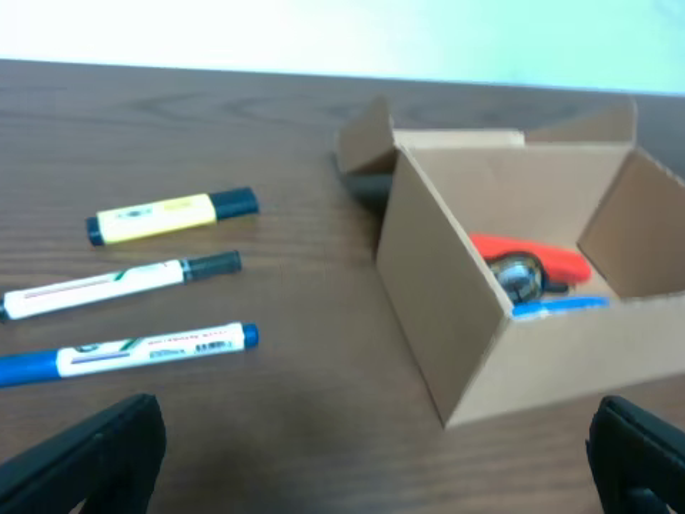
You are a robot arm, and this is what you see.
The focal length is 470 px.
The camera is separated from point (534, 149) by 31 centimeters.
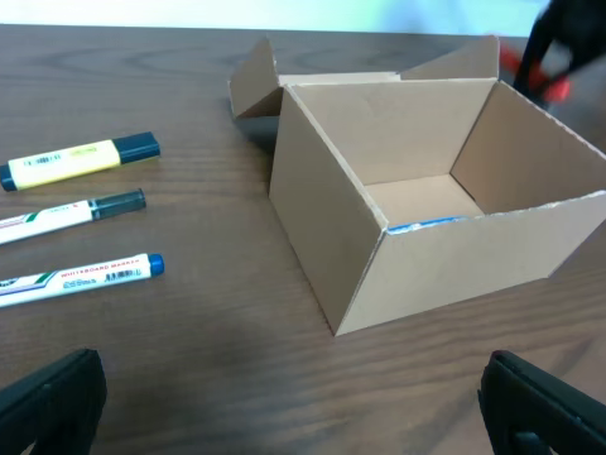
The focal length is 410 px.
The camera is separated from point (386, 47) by 62 centimeters.
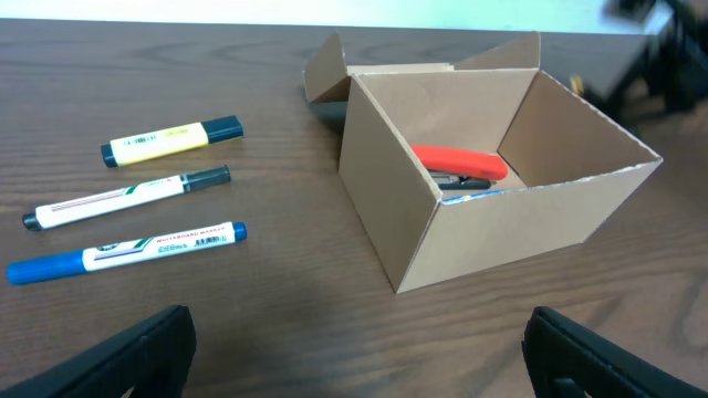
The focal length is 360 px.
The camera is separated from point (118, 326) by 21 centimeters.
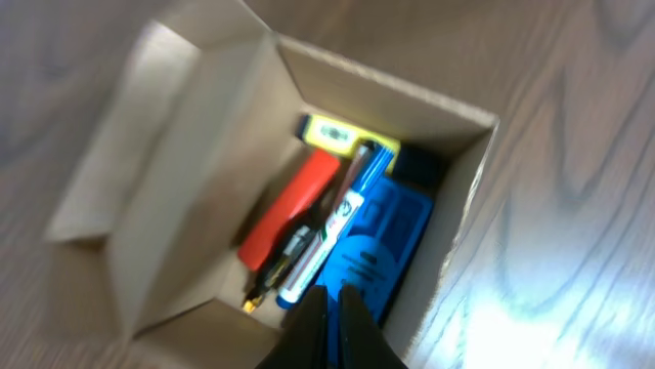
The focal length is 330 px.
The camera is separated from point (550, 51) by 27 centimeters.
